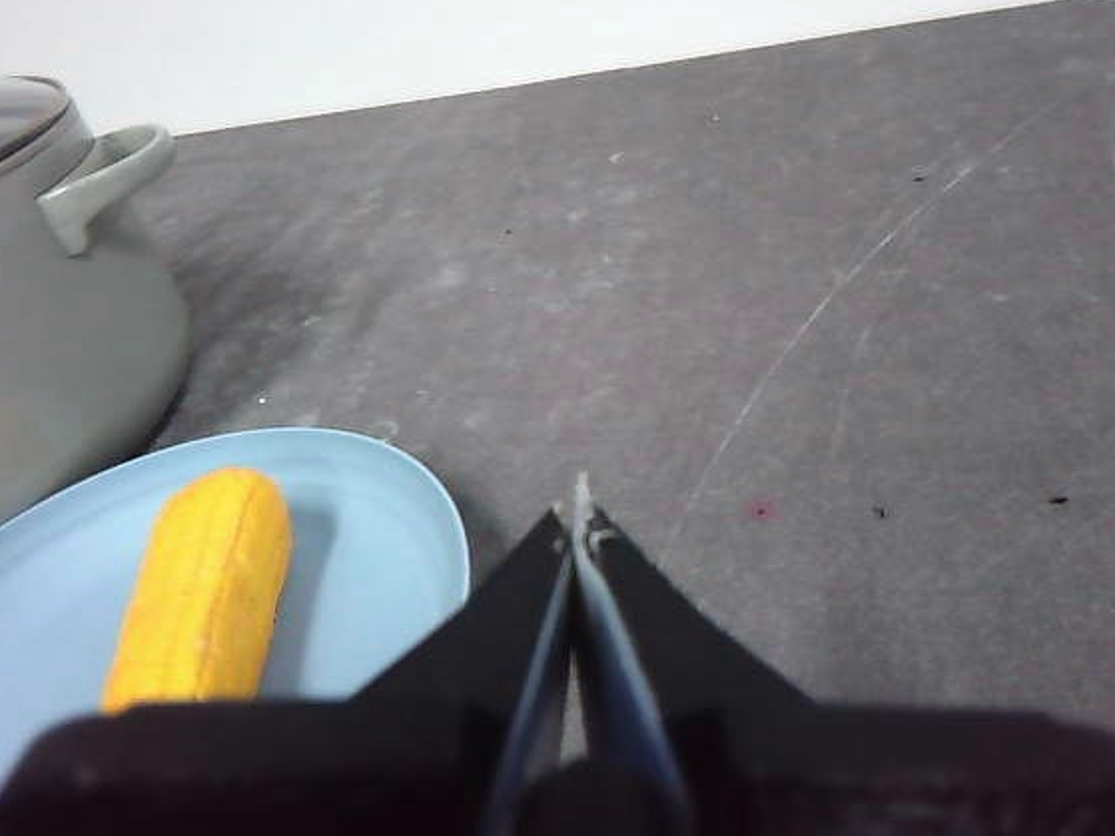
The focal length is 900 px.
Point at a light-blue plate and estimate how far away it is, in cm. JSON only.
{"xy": [26, 607], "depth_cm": 31.3}
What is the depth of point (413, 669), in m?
0.083
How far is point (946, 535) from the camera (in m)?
0.277
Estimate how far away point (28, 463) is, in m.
0.328
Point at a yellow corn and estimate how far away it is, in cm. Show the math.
Position in the image: (194, 637)
Edges: (137, 579), (273, 617)
Apparent span = sqrt((273 - 137)^2 + (617 - 579)^2) = 141 px
Actual span ≈ 4.1 cm
Depth = focal length * actual span / apparent span = 900 * 4.1 / 141 = 26.2 cm
